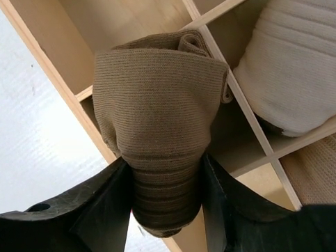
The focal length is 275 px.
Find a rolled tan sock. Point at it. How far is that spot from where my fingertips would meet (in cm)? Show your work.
Where the fingertips would meet: pixel (167, 159), depth ~ 14.9 cm
Rolled tan sock: pixel (158, 106), depth ~ 10.7 cm
Ahead = object depth - fingertip depth = 10.7 - 14.9 = -4.2 cm
Right of the fingertips ~ -0.2 cm
Down from the fingertips ~ -2.6 cm
Straight-line distance = sqrt(ahead**2 + right**2 + down**2) = sqrt((-4.2)**2 + (-0.2)**2 + (-2.6)**2) = 4.9 cm
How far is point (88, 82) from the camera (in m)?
0.158
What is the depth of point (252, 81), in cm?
13.7
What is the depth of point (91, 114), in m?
0.144
